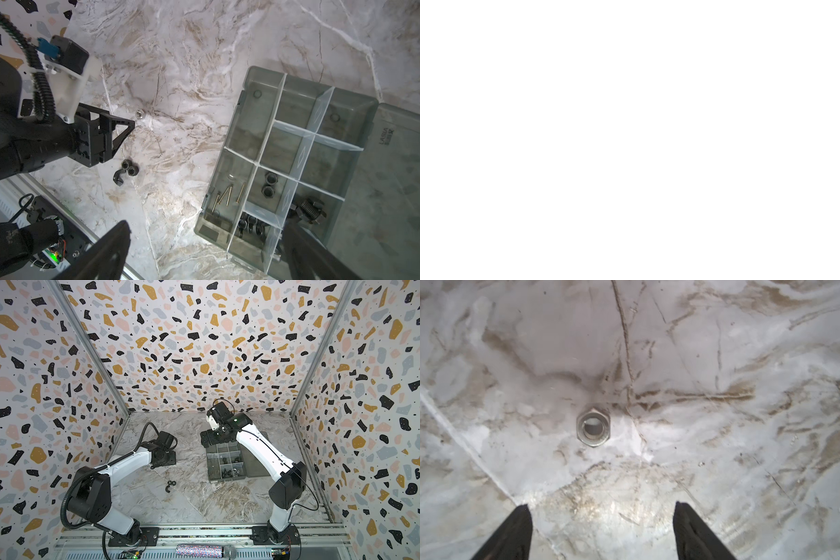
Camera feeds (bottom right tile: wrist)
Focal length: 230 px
The along-axis distance from the fingertips to the silver nut near <593, 430> works out to 7 cm.
